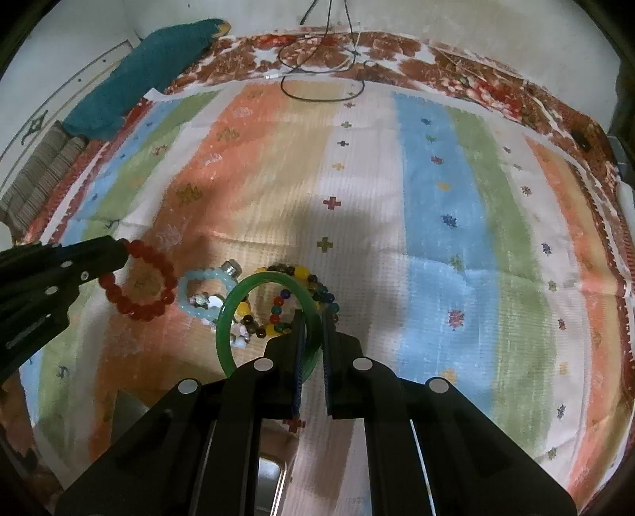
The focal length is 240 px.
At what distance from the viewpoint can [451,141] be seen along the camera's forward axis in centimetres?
33.1

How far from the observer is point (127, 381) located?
0.173 m

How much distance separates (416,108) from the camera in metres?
0.374

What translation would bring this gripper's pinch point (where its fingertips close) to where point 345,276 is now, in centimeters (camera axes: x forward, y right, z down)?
(10.0, 2.6, -2.1)

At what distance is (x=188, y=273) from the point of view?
0.779 feet

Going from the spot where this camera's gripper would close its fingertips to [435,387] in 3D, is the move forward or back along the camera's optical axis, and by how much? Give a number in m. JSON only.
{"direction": "back", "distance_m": 0.067}

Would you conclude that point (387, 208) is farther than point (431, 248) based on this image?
Yes

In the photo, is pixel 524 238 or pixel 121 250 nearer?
pixel 121 250

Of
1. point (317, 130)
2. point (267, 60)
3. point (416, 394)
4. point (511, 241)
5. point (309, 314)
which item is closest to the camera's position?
point (416, 394)

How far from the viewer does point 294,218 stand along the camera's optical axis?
0.863ft

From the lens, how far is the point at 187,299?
223 millimetres

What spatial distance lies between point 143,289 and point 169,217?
99 millimetres

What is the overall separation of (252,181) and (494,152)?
1.367 feet

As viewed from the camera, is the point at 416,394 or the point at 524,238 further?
the point at 524,238

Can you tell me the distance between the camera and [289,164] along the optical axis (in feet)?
0.996

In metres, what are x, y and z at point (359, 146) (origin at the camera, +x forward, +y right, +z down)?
(0.315, 0.061, -0.160)

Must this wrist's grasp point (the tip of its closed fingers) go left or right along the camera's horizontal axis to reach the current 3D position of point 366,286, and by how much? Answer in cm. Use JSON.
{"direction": "right", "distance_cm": 4.5}

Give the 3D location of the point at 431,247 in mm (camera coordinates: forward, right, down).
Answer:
(238, 121, -13)

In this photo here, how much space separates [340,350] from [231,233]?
8.24 inches

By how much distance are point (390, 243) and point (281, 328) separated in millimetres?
136

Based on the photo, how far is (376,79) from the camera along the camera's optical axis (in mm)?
434

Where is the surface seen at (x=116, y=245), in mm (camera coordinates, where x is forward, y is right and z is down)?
(115, -125, -9)

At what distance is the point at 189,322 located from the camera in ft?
0.699

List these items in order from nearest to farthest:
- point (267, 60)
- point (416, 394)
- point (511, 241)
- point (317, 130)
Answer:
point (416, 394) → point (511, 241) → point (317, 130) → point (267, 60)

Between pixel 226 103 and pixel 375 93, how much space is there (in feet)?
0.986

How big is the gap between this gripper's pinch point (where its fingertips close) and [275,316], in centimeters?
9.3

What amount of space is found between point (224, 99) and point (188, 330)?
0.458 metres
